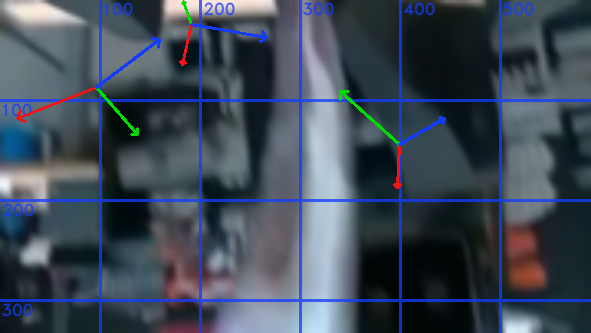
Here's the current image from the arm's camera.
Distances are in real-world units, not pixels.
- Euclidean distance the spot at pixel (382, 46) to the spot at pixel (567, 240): 392 centimetres
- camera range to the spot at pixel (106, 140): 26 centimetres
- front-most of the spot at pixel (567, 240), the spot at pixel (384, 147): the spot at pixel (384, 147)
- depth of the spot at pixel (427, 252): 24 centimetres
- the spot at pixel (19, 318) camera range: 491 centimetres
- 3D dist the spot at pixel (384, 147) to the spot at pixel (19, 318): 508 centimetres
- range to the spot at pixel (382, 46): 19 centimetres
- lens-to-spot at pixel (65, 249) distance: 224 centimetres
